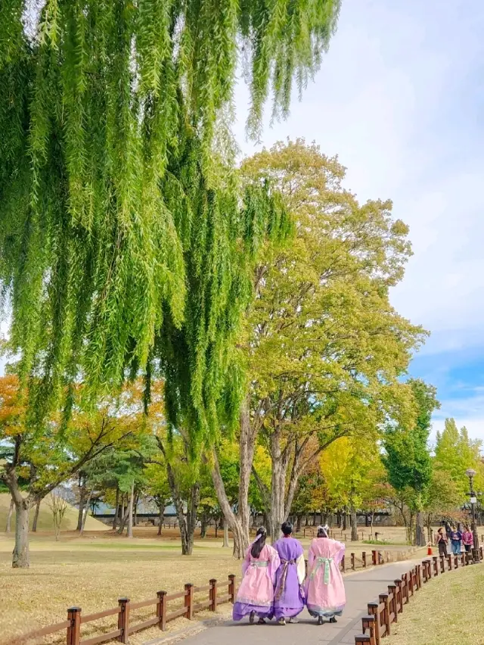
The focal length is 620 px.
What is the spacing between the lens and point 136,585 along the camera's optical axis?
601 inches

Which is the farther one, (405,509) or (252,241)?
(405,509)

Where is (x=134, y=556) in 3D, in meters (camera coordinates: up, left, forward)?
(-11.20, 5.12, 29.66)

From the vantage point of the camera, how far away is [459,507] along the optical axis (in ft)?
199

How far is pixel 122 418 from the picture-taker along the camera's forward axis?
934 inches

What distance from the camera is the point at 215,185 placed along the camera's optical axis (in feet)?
23.2

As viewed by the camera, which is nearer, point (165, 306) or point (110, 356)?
point (110, 356)

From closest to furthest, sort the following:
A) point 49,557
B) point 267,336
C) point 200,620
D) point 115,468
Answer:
point 200,620 → point 267,336 → point 49,557 → point 115,468

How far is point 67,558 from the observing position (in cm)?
2870

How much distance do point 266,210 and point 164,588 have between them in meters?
10.1

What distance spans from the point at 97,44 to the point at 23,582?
13.2 meters

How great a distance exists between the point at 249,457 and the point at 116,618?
1324 cm

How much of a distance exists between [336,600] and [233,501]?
166 feet

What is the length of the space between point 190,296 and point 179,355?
891mm

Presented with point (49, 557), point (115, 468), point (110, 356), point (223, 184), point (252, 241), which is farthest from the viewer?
point (115, 468)

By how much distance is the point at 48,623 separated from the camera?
963 cm

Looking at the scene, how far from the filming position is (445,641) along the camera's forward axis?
26.6 feet

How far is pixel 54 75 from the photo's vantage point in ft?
18.4

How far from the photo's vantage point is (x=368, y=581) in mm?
18875

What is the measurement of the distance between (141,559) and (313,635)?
1967 centimetres

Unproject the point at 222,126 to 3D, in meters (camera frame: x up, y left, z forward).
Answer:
(1.85, 0.18, 5.86)

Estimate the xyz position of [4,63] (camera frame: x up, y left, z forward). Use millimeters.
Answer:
(2355, 2156, 5637)

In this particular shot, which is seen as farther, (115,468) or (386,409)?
(115,468)
